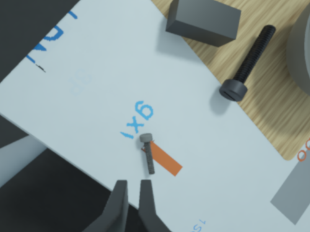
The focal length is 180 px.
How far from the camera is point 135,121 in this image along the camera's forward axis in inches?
6.32

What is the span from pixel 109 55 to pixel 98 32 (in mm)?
20

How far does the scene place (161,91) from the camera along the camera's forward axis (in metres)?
0.165

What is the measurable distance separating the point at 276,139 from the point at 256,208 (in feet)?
0.270

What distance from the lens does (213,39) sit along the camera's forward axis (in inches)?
6.36

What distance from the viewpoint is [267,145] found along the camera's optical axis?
0.205 m

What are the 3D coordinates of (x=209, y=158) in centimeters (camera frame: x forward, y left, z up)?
(18.5, -5.5, -4.3)

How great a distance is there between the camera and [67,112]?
144 millimetres

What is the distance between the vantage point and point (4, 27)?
0.828 meters

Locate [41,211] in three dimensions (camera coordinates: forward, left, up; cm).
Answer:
(46.3, 30.0, -25.2)

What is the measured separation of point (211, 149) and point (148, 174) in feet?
0.225

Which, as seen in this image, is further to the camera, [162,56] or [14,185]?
[14,185]

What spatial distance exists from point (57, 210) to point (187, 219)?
48.4cm

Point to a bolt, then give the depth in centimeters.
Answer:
(147, 150), 15.7 centimeters

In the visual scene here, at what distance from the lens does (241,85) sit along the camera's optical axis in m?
0.162

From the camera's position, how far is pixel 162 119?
0.167 meters

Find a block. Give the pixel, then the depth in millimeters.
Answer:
(202, 18), 145 millimeters
